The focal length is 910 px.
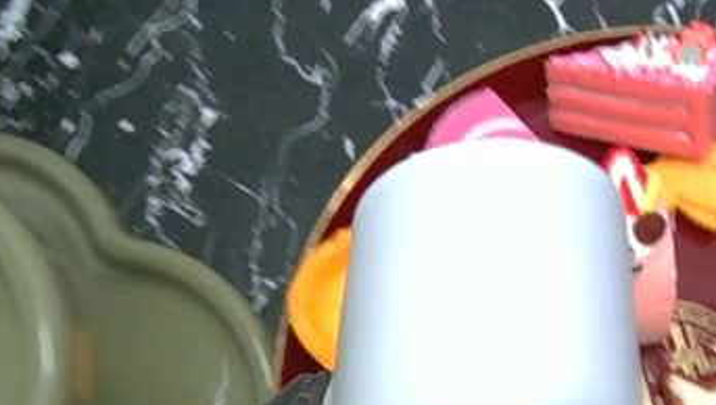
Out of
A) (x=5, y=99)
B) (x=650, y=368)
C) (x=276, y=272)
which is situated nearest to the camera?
(x=650, y=368)

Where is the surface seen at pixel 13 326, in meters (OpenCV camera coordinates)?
(-0.086, 0.032, 0.242)

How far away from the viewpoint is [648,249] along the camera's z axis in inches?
12.11

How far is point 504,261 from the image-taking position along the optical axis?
10.3 centimetres

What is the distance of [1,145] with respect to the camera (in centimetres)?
41.8

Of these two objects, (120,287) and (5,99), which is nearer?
(120,287)

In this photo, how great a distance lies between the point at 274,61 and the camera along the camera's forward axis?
1.430ft

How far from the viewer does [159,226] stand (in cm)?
40.6

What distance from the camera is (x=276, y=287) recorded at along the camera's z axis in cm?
38.4

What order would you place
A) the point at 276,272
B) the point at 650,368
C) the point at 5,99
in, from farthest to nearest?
the point at 5,99 > the point at 276,272 > the point at 650,368

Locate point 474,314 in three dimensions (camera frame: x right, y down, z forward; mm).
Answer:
(13, 12, 100)

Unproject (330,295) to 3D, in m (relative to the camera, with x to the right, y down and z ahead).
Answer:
(-0.009, 0.035, 0.345)

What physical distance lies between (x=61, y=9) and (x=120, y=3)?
0.092 ft

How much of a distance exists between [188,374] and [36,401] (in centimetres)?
14.0

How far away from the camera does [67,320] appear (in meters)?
0.237

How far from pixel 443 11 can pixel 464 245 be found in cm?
34.3

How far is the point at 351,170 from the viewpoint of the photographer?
0.373 m

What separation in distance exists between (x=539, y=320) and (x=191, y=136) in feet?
1.119

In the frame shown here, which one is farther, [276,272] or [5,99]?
[5,99]

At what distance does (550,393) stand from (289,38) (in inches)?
14.31

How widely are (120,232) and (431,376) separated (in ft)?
1.026

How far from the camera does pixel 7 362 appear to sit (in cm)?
23.9
